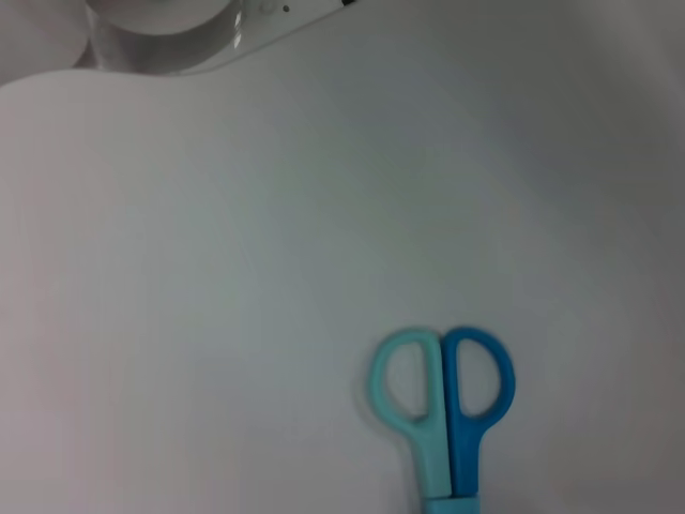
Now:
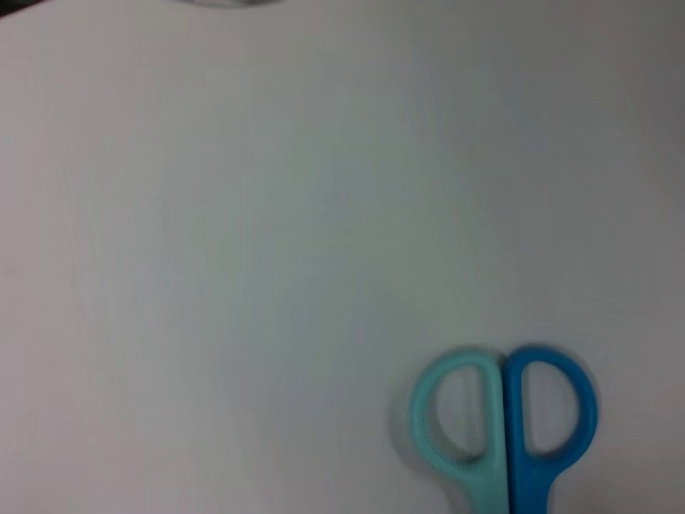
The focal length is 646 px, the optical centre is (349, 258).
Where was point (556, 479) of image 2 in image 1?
[484, 434]
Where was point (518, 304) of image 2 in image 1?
[451, 294]
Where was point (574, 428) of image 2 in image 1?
[497, 393]
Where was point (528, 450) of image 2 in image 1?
[462, 411]
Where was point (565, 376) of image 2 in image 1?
[489, 351]
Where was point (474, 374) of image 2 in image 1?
[418, 351]
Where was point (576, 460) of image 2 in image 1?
[500, 417]
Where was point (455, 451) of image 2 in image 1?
[405, 414]
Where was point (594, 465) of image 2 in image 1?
[514, 422]
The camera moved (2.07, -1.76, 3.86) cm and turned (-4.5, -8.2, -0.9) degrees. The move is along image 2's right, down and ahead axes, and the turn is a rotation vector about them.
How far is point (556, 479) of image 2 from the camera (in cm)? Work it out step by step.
Same point in image 1: (484, 434)
Lens distortion: small
Without the rotation = (484, 434) rotated by (4.5, 8.2, 0.9) degrees = (578, 389)
Disparity in y = 389 - 479 = -90 px
Pixels from centre = 389 - 258 = 131 px
Depth = (focal length * move down - pixels from centre * move ahead) / disparity = (646 * (-1.76) - 131 * 3.86) / (-90) = (-1136.96 - 505.66) / (-90) = -1642.62 / (-90) = 18.3 cm
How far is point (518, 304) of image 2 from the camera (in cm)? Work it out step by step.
Same point in image 1: (451, 294)
Lens distortion: small
Without the rotation = (451, 294) rotated by (4.5, 8.2, 0.9) degrees = (548, 246)
Disparity in y = 246 - 304 = -58 px
Pixels from centre = 246 - 258 = -12 px
Depth = (focal length * move down - pixels from centre * move ahead) / disparity = (646 * (-1.76) - (-12) * 3.86) / (-58) = (-1136.96 - (-46.32)) / (-58) = -1090.64 / (-58) = 18.8 cm
